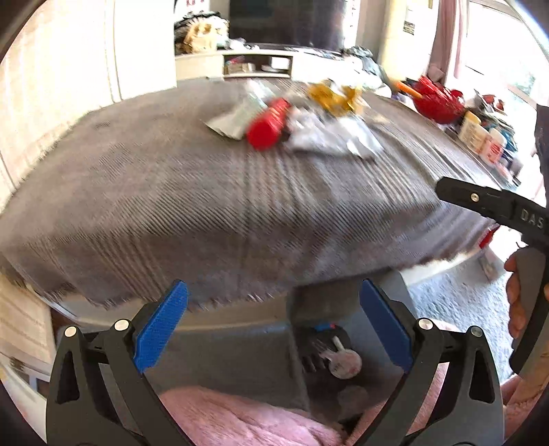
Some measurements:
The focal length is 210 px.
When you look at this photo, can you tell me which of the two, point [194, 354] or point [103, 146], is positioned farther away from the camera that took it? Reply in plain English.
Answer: point [194, 354]
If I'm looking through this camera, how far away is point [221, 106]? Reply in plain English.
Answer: 11.6 in from the camera.
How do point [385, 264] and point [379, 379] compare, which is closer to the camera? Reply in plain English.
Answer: Looks like point [385, 264].
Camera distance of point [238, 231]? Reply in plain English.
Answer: That's 5.6 in.
